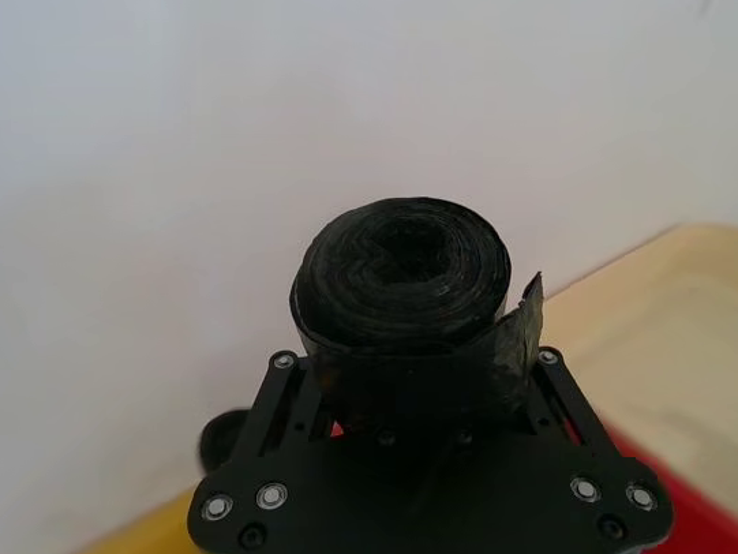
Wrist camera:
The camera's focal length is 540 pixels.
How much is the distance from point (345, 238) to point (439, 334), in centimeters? approx 3.2cm
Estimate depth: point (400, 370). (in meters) 0.107m, roughly.
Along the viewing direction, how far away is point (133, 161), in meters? The depth is 0.240m.
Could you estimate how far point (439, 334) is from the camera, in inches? The camera is 4.1in from point (439, 334).
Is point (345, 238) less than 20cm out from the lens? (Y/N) Y
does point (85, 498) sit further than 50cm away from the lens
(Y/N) N
